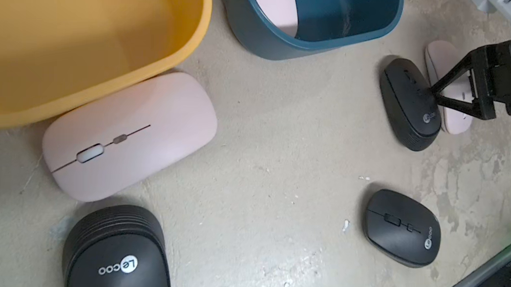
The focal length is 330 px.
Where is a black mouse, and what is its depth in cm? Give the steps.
Location: (403, 228)
Opposite edges: (366, 206), (438, 249)
Size in the image = √((438 - 366)² + (249 - 206)²) = 84 px
True size ≈ 8.6 cm
Distance = focal length × true size / size in the image = 330 × 8.6 / 84 = 33.8 cm
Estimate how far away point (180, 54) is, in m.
0.20
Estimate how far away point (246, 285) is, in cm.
25.9
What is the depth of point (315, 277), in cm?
29.0
